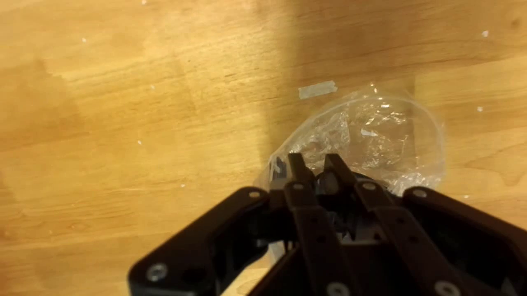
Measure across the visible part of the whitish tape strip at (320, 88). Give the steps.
Physical span ~ 4.0 cm
Edge pixels: (299, 94), (335, 85)
Span in the image = sqrt((335 - 299)**2 + (94 - 85)**2) = 37 px
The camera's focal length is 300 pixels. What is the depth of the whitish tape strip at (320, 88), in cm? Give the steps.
Distance = focal length * physical span / span in the image = 300 * 4.0 / 37 = 32.4 cm
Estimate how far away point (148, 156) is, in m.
0.388
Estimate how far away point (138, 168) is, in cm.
39.6
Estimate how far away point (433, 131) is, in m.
0.334
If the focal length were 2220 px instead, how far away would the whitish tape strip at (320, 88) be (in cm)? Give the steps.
Distance = focal length * physical span / span in the image = 2220 * 4.0 / 37 = 240.0 cm
